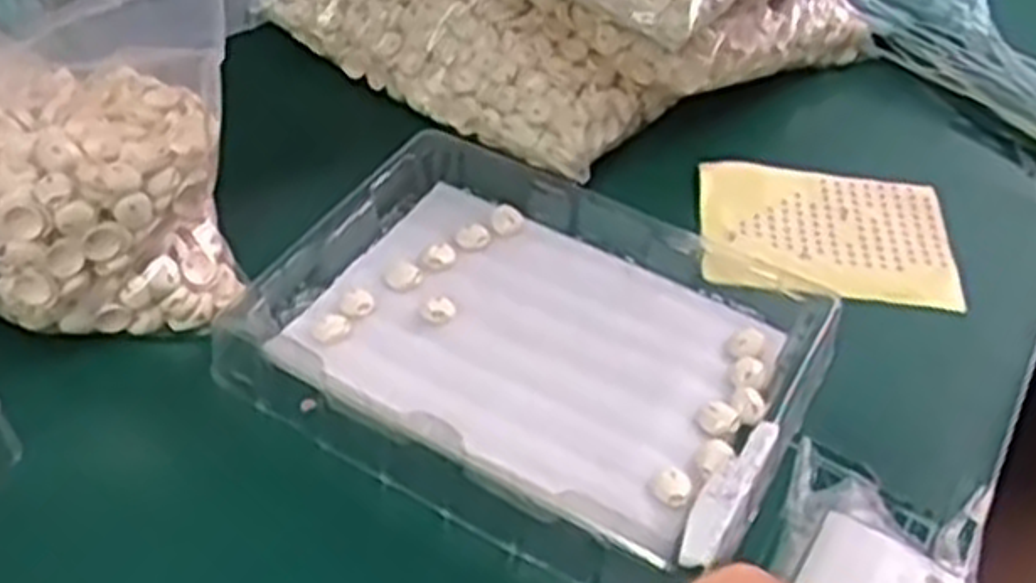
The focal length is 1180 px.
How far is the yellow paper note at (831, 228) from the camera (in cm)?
58.5
